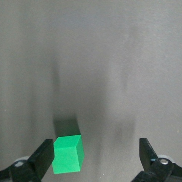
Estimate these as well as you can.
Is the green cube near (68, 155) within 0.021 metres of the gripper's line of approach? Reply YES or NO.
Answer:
NO
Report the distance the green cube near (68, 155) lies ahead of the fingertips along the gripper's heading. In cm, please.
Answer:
Depth-wise, along the approach, the green cube near (68, 155) lies in front of the fingers by 1.8 centimetres.
